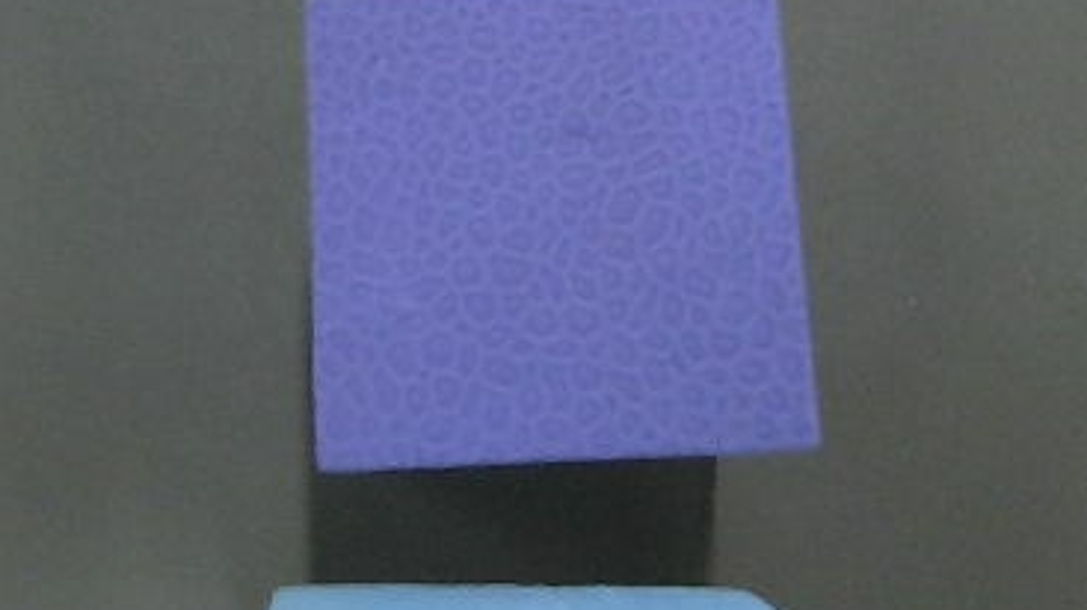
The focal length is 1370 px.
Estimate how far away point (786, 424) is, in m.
0.165
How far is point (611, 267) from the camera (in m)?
0.168
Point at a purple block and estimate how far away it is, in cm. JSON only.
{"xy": [558, 217], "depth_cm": 16.9}
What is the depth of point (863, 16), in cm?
23.5
